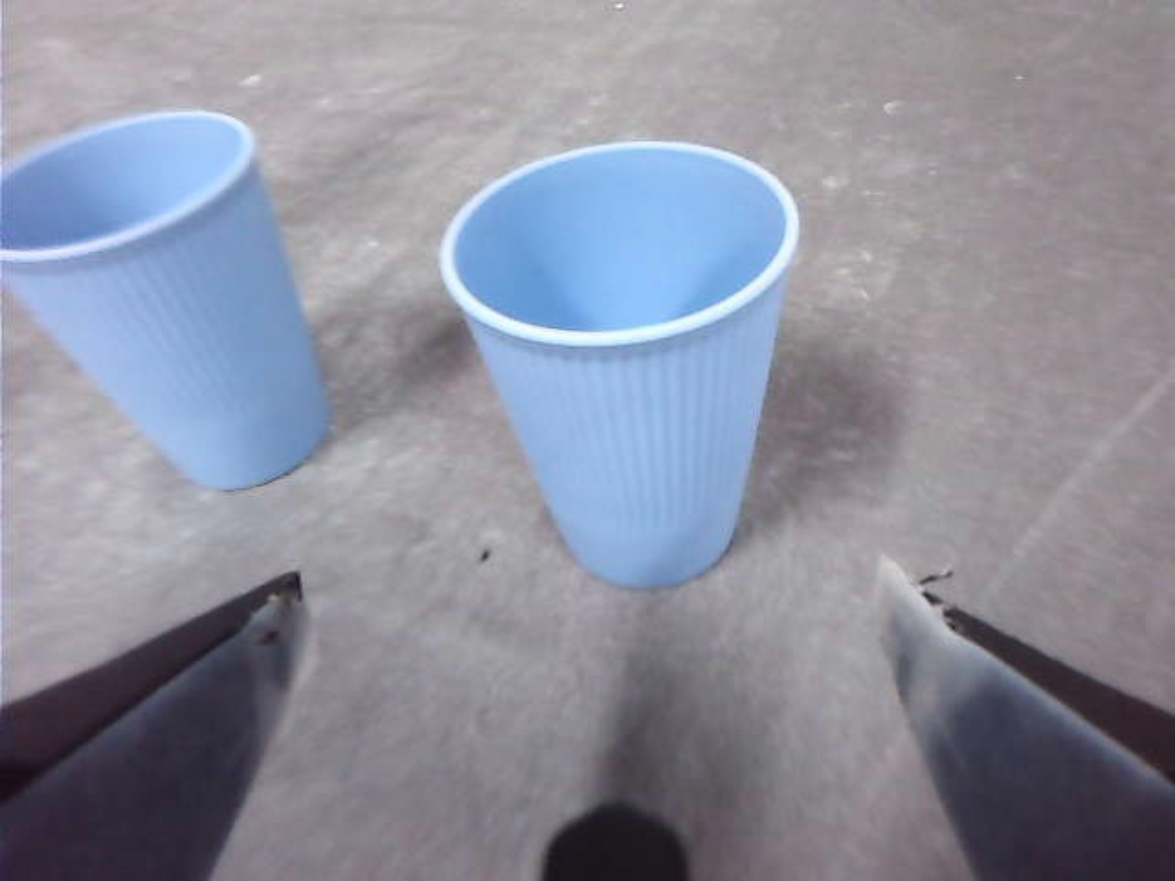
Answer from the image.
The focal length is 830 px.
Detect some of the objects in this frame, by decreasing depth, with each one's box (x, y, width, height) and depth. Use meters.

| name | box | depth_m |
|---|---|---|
| light blue cup | [441, 143, 358, 444] | 0.246 |
| light blue cup | [0, 112, 329, 378] | 0.219 |

